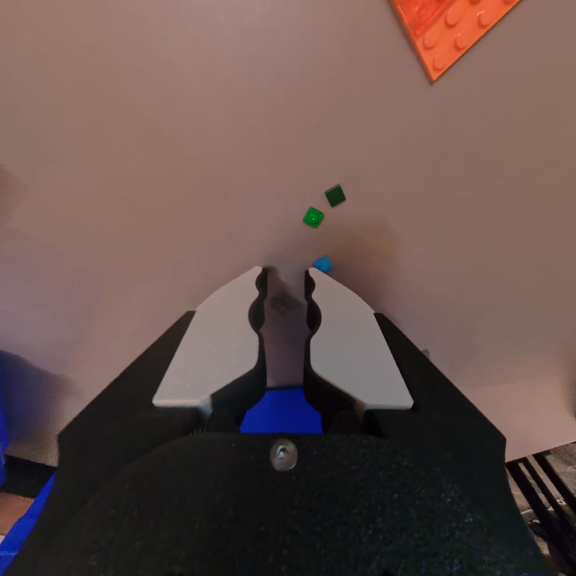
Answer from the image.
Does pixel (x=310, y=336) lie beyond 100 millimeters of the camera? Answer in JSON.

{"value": false}

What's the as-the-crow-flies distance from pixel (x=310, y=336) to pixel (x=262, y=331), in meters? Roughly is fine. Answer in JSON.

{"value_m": 0.10}

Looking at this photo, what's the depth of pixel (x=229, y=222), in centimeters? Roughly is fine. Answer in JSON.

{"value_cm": 13}

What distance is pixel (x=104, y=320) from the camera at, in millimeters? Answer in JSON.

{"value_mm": 170}

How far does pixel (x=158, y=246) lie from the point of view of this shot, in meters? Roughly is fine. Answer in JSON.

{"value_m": 0.14}

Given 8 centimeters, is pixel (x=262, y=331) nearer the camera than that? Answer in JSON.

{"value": false}

